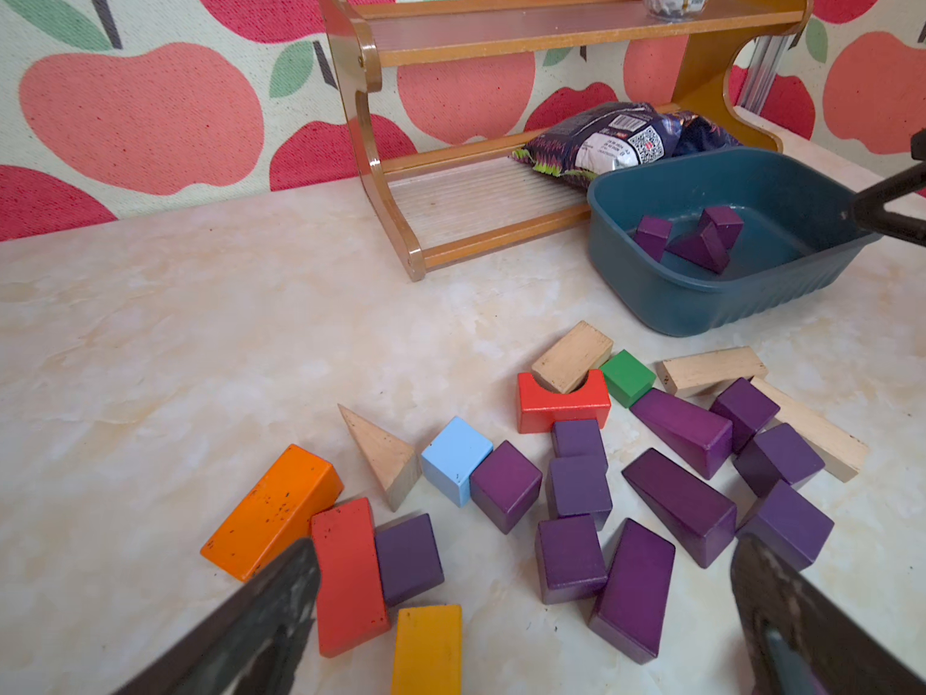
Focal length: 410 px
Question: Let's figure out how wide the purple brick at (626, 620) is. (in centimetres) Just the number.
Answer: 2.9

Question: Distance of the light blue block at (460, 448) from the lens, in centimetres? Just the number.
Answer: 23.1

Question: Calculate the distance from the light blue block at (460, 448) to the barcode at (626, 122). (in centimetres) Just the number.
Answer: 35.8

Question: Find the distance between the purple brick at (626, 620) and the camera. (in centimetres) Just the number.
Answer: 18.6

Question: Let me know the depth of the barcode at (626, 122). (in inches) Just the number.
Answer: 16.8

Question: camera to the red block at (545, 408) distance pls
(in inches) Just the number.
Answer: 10.0

